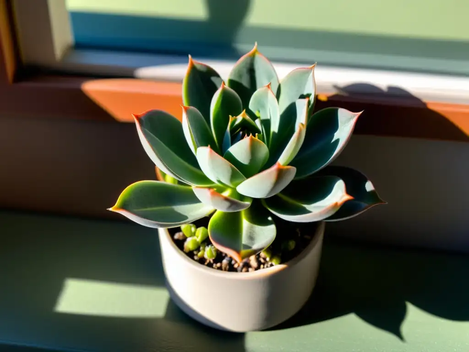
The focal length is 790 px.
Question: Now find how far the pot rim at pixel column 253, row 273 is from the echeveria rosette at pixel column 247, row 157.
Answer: 2.6 inches

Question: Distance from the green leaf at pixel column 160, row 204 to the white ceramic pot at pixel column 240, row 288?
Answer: 2.4 inches

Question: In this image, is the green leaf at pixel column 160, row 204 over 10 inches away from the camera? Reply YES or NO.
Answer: YES

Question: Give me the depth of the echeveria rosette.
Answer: 15.3 inches

